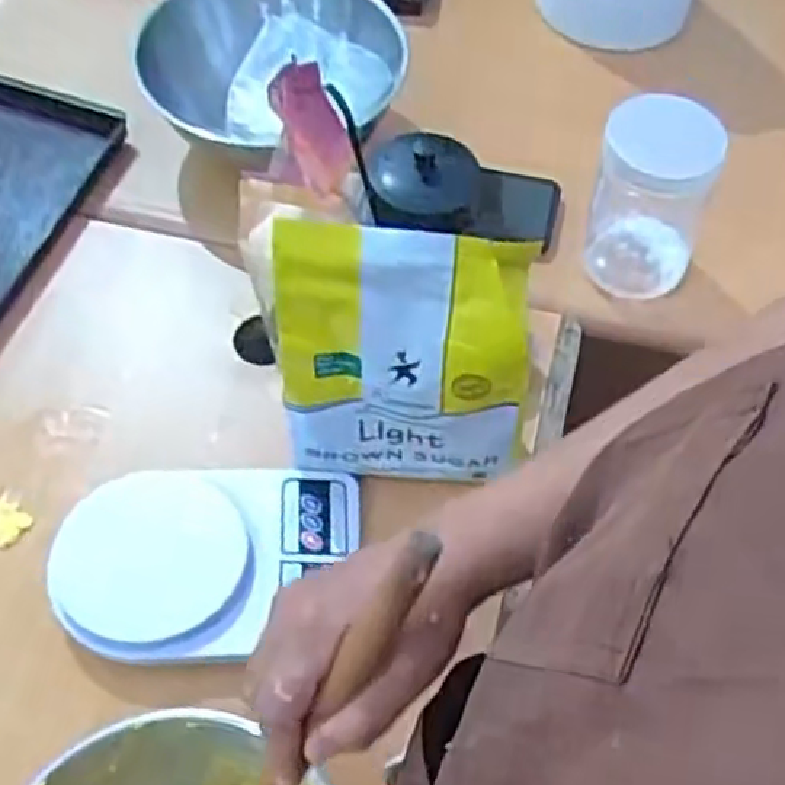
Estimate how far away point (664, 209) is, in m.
0.723
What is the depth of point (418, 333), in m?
0.601
